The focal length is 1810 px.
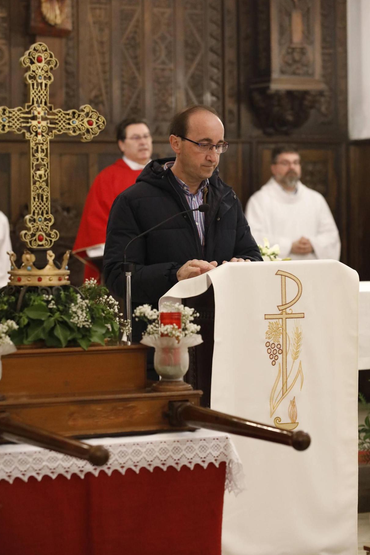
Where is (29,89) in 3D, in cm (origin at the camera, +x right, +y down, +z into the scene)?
(-57, -69, 666)

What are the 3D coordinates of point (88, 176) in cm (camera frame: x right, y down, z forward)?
(-89, -93, 1678)

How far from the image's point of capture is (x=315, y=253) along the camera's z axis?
16494 mm

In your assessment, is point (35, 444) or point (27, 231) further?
point (27, 231)

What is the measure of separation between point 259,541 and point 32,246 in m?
1.63

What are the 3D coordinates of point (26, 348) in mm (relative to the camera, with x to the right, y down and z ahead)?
(-490, 219, 5583)

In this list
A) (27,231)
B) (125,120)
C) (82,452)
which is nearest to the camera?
(82,452)

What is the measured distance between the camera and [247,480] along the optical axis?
711cm

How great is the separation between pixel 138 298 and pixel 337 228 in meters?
10.2

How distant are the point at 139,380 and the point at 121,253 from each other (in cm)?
208

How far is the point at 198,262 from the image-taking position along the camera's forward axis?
23.4 feet

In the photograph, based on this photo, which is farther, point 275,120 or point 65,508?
point 275,120

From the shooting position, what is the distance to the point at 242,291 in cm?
712

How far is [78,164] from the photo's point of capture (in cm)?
1674

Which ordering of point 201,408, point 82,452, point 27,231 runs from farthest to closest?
point 27,231 > point 201,408 > point 82,452

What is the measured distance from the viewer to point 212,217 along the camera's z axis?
7.88 meters

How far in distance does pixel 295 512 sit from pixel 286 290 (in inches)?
35.0

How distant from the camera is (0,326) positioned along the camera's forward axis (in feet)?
17.1

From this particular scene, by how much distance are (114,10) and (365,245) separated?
3.40 meters

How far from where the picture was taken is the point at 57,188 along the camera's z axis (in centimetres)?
1663

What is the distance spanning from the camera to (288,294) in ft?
23.8

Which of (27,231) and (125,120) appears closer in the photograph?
(27,231)

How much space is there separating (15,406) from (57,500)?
30cm
